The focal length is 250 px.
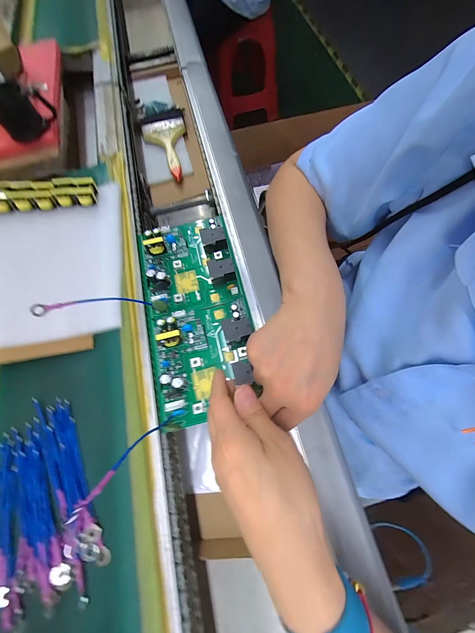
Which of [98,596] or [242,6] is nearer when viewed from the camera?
[98,596]

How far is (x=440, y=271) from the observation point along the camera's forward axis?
0.164 m

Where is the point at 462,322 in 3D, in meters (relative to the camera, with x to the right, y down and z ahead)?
(0.134, 0.004, 0.151)

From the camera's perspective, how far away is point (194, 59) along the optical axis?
1.592 feet

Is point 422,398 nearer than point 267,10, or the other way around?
point 422,398

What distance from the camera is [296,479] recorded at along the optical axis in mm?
161

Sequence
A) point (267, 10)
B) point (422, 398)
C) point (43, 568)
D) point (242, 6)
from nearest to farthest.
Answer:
1. point (422, 398)
2. point (43, 568)
3. point (242, 6)
4. point (267, 10)

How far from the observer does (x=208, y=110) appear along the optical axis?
0.435 meters

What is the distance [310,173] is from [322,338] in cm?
18.3

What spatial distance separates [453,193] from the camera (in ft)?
0.586

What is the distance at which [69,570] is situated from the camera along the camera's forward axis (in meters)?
0.219

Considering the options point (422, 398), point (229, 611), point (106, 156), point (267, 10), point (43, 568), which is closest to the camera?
point (422, 398)

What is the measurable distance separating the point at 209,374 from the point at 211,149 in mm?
339

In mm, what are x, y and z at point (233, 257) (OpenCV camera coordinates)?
(-5, -76, 328)

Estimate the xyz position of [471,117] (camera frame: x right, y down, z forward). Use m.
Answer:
(0.129, -0.110, 0.140)

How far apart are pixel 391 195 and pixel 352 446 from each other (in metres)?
0.295

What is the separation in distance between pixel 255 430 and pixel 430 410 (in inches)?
5.49

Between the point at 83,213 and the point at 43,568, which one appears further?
the point at 83,213

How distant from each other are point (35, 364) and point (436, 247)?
39.0 cm

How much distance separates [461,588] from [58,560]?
0.618m

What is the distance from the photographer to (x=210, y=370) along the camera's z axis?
285 millimetres

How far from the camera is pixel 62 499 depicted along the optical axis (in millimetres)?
240

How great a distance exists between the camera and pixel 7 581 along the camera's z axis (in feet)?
0.733
